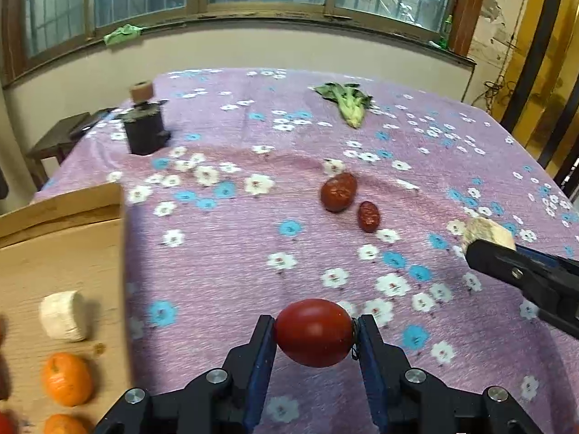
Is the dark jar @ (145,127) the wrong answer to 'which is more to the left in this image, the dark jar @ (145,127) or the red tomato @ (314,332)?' no
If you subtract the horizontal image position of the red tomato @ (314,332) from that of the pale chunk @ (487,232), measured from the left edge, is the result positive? yes
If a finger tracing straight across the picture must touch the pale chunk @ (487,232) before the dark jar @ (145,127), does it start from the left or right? right
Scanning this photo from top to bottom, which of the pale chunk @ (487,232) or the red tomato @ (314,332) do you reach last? the red tomato
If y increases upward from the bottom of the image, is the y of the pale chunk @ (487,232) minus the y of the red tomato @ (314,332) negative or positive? positive
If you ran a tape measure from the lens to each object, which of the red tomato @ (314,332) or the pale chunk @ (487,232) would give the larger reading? the pale chunk
